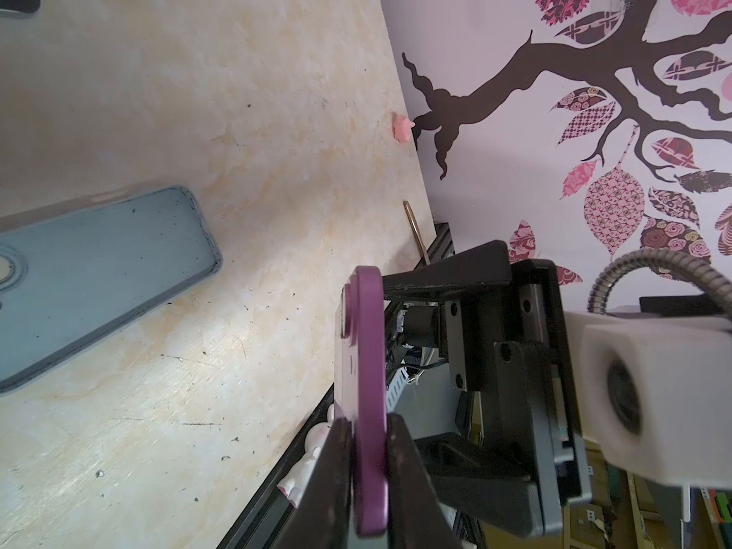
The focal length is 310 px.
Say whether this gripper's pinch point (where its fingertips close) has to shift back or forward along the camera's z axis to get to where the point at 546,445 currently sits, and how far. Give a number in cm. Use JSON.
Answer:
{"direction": "forward", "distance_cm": 3.5}

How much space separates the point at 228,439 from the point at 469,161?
62.5 centimetres

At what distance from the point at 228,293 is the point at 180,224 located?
0.067 m

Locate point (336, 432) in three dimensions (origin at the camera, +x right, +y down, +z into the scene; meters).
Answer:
(-0.008, 0.040, 0.084)

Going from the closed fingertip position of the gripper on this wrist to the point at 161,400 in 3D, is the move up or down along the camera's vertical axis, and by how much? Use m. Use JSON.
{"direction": "down", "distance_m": 0.040}

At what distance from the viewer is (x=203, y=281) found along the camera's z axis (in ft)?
0.843

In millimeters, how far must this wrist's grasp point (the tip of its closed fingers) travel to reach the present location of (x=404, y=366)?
422

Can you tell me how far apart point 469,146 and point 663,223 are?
0.366 meters

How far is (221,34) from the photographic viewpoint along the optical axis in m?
0.276

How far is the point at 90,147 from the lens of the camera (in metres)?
0.199

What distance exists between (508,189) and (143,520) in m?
0.701

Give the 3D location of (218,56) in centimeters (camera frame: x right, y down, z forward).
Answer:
(-13.5, -18.7, 27.3)

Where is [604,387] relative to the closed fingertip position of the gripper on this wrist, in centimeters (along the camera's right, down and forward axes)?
(7.1, -1.6, -0.5)

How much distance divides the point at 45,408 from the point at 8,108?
16.2 cm

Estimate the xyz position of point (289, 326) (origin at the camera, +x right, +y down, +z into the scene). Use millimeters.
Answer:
(-82, 51, 332)

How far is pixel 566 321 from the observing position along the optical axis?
146 millimetres

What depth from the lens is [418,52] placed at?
596mm

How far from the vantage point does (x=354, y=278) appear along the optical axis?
0.096 metres

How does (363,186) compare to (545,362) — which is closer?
(545,362)

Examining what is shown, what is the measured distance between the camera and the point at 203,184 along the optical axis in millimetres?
260

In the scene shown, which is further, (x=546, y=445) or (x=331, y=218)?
(x=331, y=218)

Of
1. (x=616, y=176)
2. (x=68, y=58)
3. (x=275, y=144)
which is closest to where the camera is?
(x=68, y=58)

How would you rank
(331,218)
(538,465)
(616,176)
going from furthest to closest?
(616,176), (331,218), (538,465)

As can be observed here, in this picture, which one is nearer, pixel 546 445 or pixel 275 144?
pixel 546 445

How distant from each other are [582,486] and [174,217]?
0.963ft

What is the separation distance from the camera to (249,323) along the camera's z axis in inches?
11.51

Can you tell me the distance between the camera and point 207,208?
0.262 meters
